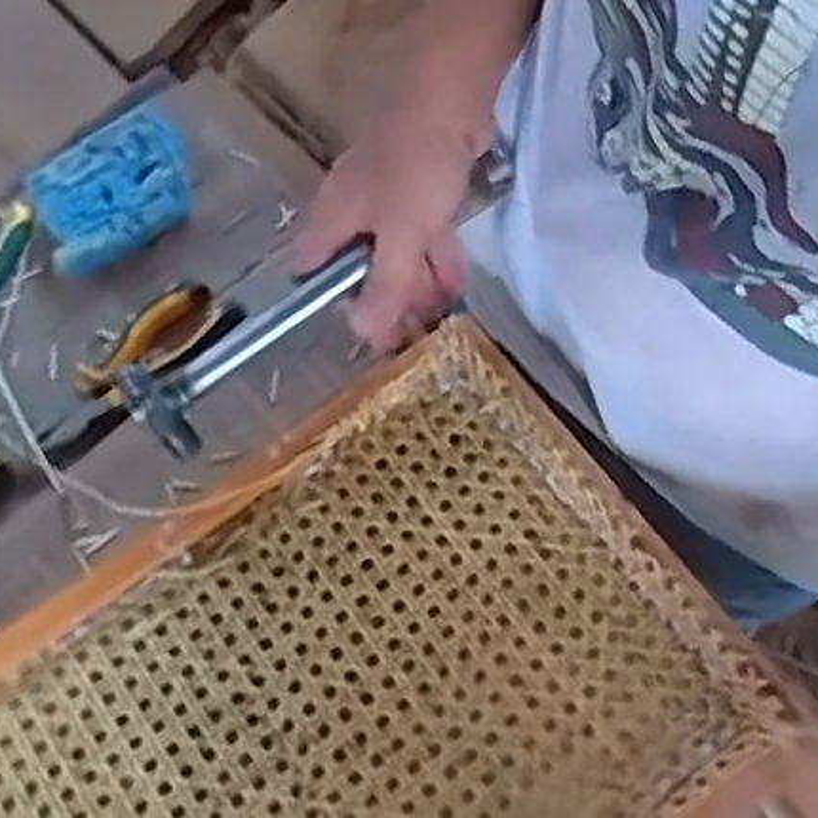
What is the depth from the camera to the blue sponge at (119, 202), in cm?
75.6
